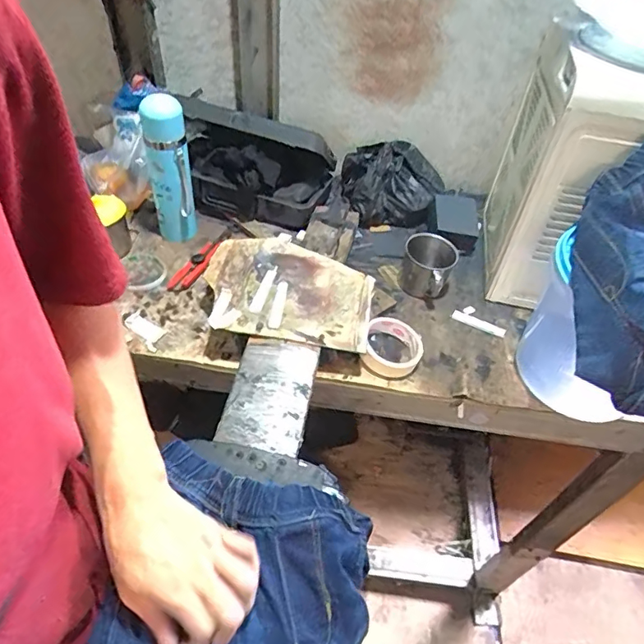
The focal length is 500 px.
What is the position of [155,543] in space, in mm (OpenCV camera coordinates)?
(-135, 180, 405)

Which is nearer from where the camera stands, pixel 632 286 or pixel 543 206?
pixel 632 286

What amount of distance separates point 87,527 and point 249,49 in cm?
90.5

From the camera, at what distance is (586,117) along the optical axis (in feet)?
2.022

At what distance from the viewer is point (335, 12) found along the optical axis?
0.938 meters

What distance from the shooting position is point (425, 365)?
0.730 m

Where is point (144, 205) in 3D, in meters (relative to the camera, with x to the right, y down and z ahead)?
(-0.335, -0.219, 0.939)

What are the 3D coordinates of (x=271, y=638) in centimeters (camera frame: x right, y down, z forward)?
(-4.4, 27.8, 43.8)

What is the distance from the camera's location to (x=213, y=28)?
3.153 feet

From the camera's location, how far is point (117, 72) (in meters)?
0.914

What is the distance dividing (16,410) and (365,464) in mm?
1302

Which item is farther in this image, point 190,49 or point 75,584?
point 190,49

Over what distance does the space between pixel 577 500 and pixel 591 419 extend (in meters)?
0.314

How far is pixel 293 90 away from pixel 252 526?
0.877 meters

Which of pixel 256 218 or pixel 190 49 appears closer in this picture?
pixel 256 218

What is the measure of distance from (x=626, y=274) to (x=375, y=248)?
452mm

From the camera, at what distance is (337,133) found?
1083 millimetres

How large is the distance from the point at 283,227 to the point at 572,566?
1244mm

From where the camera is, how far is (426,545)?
4.485 ft

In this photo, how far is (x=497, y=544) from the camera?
4.479 feet

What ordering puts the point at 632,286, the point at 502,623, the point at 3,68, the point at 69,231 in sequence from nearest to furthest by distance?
the point at 3,68
the point at 69,231
the point at 632,286
the point at 502,623

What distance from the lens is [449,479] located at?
1.472 m

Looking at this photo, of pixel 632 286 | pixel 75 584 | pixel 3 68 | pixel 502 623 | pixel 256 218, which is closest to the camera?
pixel 3 68
